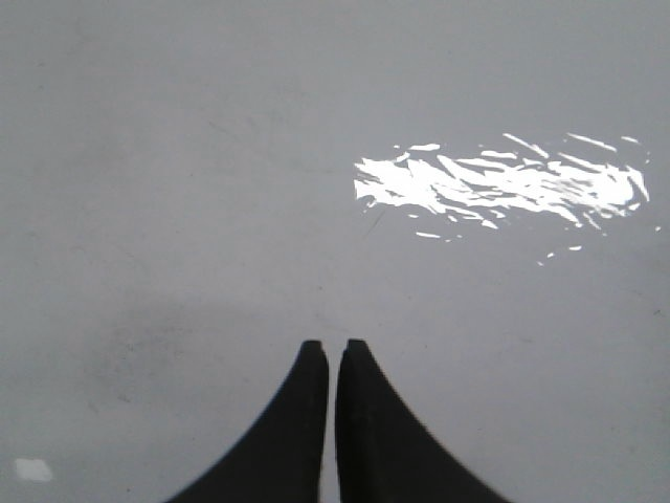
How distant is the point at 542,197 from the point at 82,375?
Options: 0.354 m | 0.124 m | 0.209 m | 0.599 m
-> 0.209 m
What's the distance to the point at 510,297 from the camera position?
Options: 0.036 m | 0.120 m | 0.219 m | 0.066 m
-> 0.219 m
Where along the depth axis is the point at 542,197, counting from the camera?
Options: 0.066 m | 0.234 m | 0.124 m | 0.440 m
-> 0.234 m
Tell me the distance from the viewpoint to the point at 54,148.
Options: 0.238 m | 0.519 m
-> 0.238 m
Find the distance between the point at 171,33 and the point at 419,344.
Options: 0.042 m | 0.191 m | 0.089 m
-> 0.191 m
